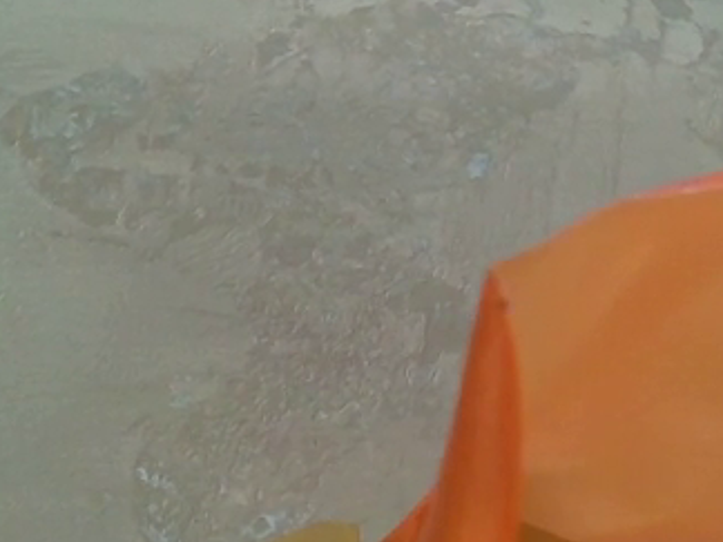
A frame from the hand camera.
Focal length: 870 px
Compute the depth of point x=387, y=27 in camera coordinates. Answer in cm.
39.0 cm or so.
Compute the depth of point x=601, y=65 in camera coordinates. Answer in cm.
41.6 cm or so.
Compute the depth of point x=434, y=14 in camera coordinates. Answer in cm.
40.5 cm or so.
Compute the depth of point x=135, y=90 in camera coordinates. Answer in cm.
32.8 cm or so.
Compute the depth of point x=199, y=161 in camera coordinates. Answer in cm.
31.6 cm or so.
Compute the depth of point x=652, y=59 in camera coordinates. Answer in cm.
43.1 cm or so.
